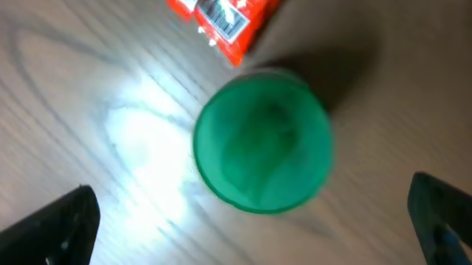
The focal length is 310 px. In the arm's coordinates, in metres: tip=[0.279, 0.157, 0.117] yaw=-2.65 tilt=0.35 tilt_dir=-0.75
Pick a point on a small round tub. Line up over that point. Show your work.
Small round tub: at (264, 143)
Going straight down, the gripper lands at: (256, 160)
Error right in the image: about 0.003 m
Error up in the image: about 0.008 m
Image right, in the arm's axes = (cos(yaw), sin(yaw)) = (cos(-2.65), sin(-2.65)) = (-0.882, -0.472)
Image up, in the arm's axes = (-sin(yaw), cos(yaw)) = (0.472, -0.882)
Move = error right * image right + error up * image up = 0.003 * (-0.882, -0.472) + 0.008 * (0.472, -0.882) = (0.001, -0.008) m
New position = tip + move = (0.279, 0.157) + (0.001, -0.008) = (0.280, 0.149) m
Distance to move = sqrt(0.001^2 + (-0.008)^2) = 0.008 m
Lined up to begin with (within 0.02 m)? 0.008 < 0.02, so yes
